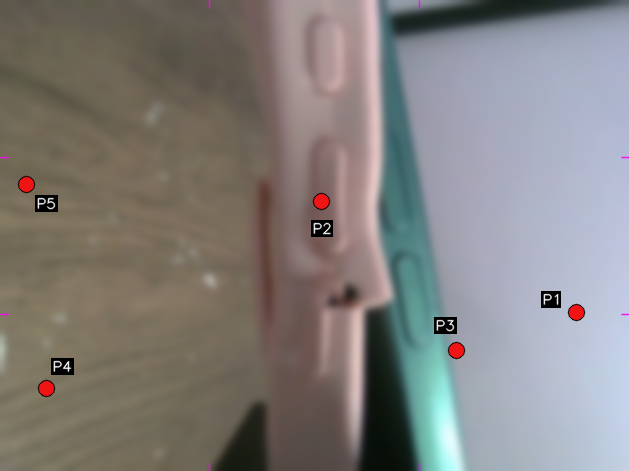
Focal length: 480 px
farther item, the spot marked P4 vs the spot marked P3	spot marked P3
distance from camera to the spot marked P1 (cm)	73.4
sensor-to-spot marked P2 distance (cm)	5.0
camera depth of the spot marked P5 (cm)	26.0
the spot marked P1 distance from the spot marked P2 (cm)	80.1
